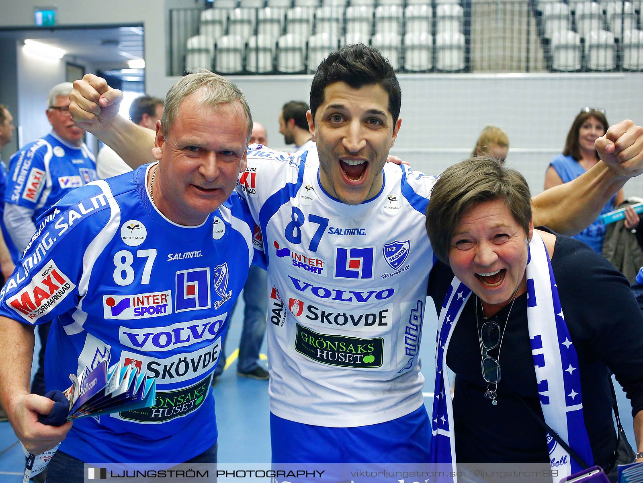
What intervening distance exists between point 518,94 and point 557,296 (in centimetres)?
883

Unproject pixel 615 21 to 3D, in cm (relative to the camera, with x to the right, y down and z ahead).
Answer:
(523, -390, 972)

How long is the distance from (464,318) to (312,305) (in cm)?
50

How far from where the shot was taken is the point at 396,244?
72.5 inches

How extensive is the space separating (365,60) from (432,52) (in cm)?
928

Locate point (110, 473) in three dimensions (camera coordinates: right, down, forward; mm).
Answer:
(-641, 703, 1669)

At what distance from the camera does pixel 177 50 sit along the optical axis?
11105 millimetres

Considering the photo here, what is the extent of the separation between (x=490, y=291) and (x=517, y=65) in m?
9.58

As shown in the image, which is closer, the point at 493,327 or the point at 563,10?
the point at 493,327

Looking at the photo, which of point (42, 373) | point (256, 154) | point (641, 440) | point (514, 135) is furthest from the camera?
point (514, 135)

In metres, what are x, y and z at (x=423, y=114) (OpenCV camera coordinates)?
(1.80, -2.24, 9.70)

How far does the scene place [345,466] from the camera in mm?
1830

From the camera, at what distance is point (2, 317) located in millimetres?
1563

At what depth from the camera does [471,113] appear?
9.64 metres

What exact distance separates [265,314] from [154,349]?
3946mm

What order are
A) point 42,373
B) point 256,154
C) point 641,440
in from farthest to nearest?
point 42,373 → point 256,154 → point 641,440

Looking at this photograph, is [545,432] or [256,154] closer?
[545,432]

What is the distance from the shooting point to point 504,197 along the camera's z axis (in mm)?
1542

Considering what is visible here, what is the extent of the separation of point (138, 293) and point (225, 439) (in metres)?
2.57

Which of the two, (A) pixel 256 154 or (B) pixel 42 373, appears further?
(B) pixel 42 373

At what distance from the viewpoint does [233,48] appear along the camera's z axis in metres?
10.6

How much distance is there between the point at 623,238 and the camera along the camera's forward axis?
4818mm

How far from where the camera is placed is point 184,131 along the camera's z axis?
1.58m
